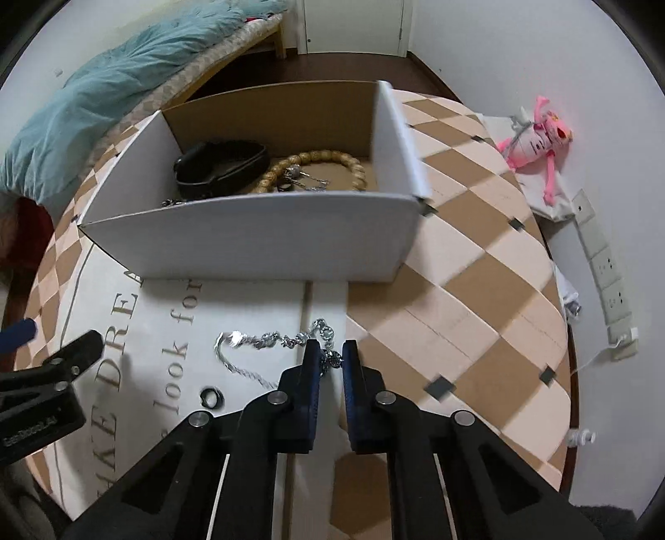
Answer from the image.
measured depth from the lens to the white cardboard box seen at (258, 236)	10.6 cm
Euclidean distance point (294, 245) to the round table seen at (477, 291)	11.4 cm
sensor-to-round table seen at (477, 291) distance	14.3 cm
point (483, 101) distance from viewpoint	77.1 cm
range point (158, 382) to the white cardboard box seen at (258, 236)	11.0 cm
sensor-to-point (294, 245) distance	11.3 cm
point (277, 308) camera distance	14.2 cm
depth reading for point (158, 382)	12.1 cm
